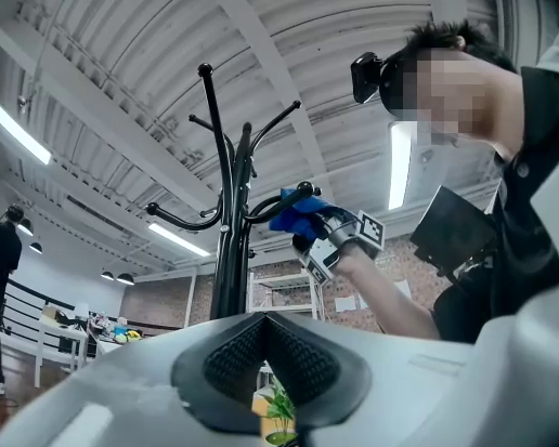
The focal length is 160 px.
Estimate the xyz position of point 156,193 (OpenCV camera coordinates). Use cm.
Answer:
(-201.8, -52.7, 224.2)

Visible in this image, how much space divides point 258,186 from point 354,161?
1377 millimetres

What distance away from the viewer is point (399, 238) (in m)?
2.444

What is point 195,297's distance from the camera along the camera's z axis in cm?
359.3

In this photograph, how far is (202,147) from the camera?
5.731 feet

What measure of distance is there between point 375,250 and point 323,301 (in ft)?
8.501

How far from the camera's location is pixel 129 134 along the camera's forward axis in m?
1.221

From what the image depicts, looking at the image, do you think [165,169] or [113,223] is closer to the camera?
[165,169]

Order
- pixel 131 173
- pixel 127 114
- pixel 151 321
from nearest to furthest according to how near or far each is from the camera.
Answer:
pixel 127 114, pixel 131 173, pixel 151 321

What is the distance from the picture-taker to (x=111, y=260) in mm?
3469

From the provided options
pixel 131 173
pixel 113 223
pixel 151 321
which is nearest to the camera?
pixel 131 173

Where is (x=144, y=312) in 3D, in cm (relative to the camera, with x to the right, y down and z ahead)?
(-434.0, 290.5, 382.8)

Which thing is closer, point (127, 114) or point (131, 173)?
point (127, 114)

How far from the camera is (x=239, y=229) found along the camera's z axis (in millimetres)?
241

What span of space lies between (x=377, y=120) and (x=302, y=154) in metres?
0.954

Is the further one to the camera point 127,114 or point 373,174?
point 373,174

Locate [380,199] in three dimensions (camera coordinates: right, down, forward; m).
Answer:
(1.780, -0.425, 2.657)

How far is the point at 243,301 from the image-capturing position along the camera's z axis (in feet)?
0.653

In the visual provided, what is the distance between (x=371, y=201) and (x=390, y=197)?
1.051 metres

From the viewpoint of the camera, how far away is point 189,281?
3.852 meters

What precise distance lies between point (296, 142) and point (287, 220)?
1755 millimetres

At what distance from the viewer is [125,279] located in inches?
124.97

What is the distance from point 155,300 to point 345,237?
5.876 meters
